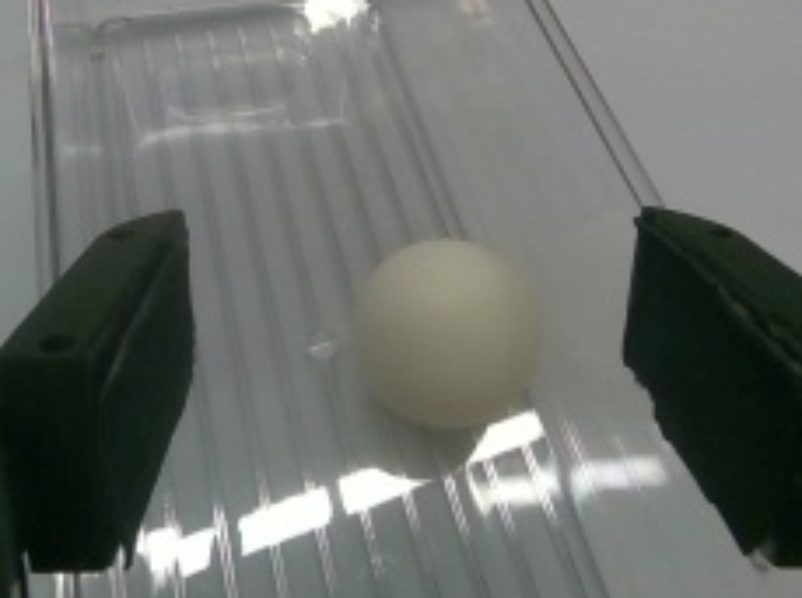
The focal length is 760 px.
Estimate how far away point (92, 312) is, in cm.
7.5
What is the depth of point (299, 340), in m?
0.190
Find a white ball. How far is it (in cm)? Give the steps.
Position in the image: (450, 330)
Edges: (450, 239), (450, 428)
Size in the image = 428 - 239 = 189 px
Real size: about 4.2 cm
Depth = focal length * real size / size in the image = 760 * 4.2 / 189 = 16.9 cm
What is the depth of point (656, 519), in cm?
17.2
